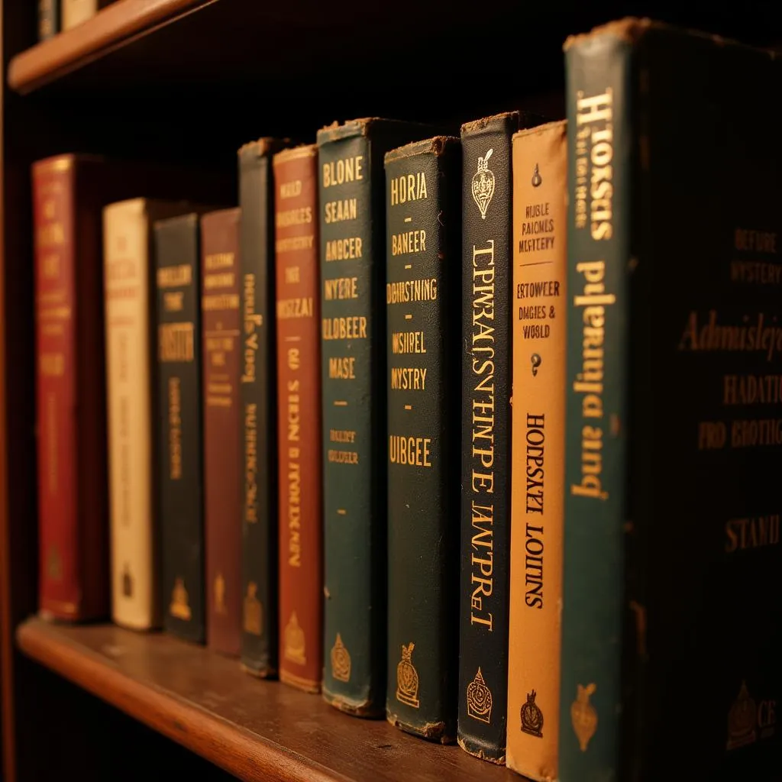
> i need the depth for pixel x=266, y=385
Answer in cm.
53.7 centimetres.
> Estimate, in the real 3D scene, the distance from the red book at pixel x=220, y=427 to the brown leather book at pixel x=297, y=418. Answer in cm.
6.1 centimetres.
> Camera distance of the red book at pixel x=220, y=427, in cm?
57.2 centimetres.
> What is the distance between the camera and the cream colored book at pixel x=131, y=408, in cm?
61.5 centimetres.
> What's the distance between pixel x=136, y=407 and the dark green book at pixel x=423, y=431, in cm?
18.9 centimetres.
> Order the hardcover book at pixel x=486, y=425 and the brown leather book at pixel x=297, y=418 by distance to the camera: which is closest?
The hardcover book.
